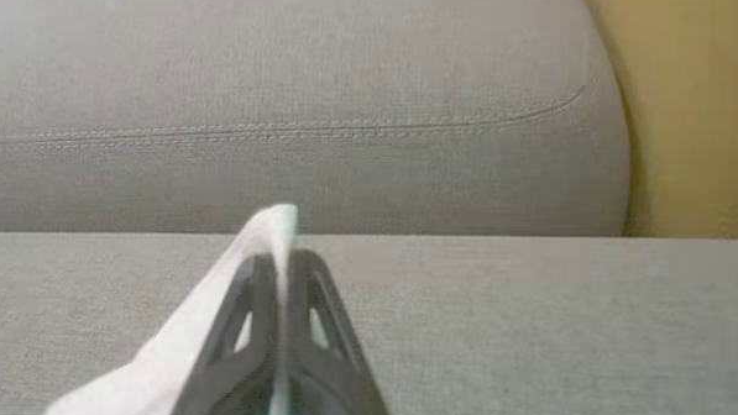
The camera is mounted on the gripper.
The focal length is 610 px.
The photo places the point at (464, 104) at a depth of 38.8 centimetres.
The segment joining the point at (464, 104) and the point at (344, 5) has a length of 12.1 centimetres.
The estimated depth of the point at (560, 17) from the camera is 44.9 centimetres.
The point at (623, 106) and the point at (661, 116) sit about 3.0 centimetres from each other.
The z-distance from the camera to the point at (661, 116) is 40.3 centimetres.
